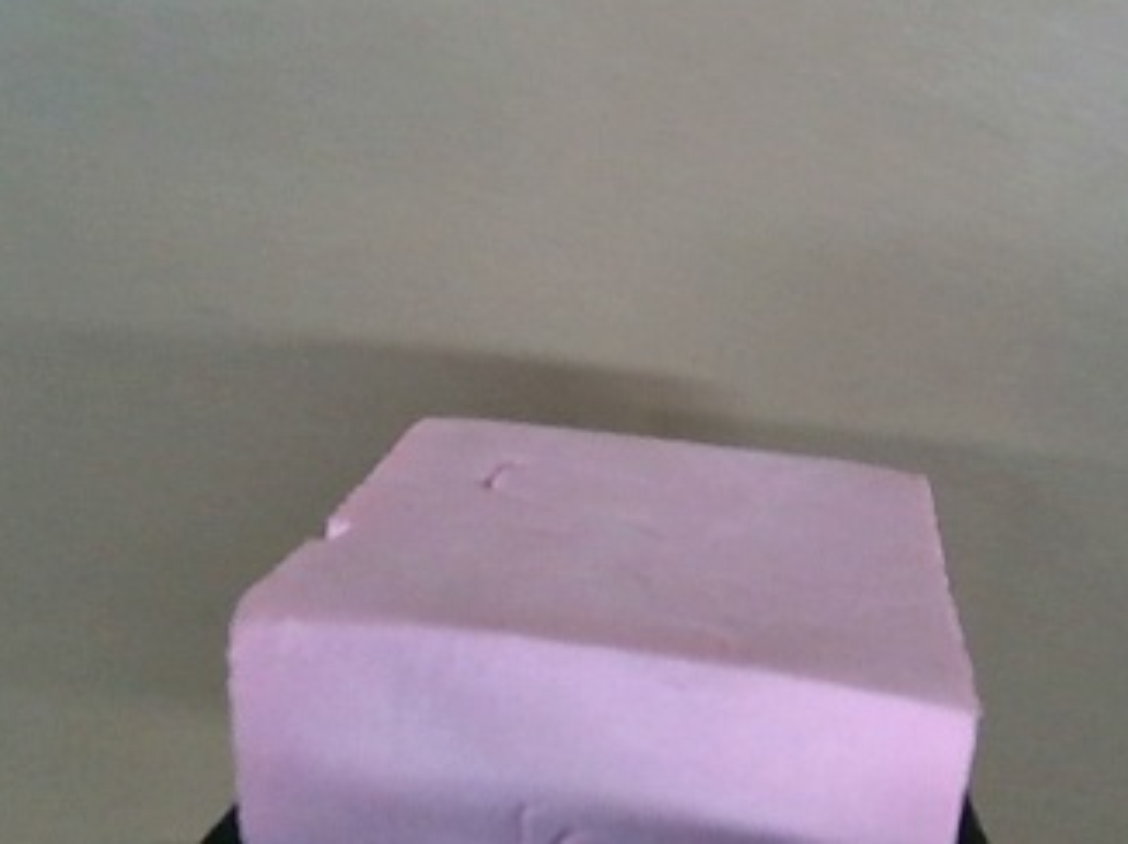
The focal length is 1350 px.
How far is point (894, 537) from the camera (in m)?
0.148
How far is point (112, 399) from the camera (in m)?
0.218
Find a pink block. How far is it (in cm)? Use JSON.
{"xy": [607, 710], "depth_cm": 11.2}
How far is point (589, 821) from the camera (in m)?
0.115
